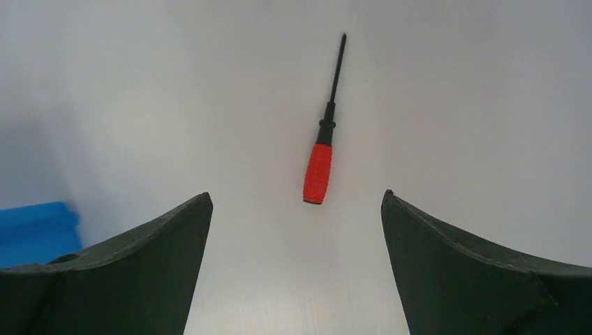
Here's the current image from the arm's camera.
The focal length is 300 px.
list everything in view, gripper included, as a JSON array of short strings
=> ["red and black screwdriver", "blue object at left edge", "two black gripper fingers", "pale grey-white surface"]
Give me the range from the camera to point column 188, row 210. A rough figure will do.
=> 119 mm
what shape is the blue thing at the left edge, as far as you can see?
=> It looks blocky with straight edges and a slightly rounded corner, but it's cut off by the frame.
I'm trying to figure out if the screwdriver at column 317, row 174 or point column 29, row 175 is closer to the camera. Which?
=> the screwdriver at column 317, row 174
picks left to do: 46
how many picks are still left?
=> 46 picks
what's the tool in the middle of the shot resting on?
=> It's lying on a plain pale grey-white surface.
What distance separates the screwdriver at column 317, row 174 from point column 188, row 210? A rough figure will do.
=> 173 mm
